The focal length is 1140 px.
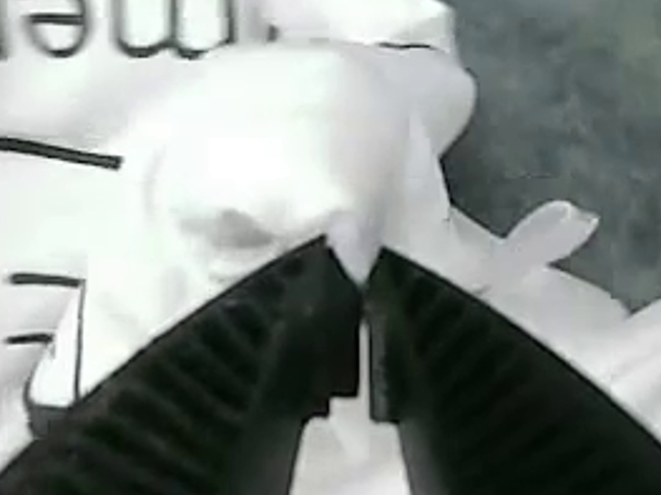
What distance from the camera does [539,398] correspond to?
10.7 centimetres

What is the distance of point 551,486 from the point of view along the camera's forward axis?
9.7 cm

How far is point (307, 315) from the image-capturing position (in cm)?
12.1

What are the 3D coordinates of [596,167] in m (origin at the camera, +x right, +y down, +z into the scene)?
(0.052, -0.015, 0.219)

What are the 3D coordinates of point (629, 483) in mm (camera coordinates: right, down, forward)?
(25, 19, 95)

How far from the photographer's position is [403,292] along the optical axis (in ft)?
0.42

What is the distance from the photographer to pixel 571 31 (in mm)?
212

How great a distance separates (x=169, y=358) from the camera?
0.11m

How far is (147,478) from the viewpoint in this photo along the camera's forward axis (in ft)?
0.32

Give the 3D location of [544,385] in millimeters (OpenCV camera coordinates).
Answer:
(20, 13, 108)

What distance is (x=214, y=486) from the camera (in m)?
0.10

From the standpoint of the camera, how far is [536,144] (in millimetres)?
219
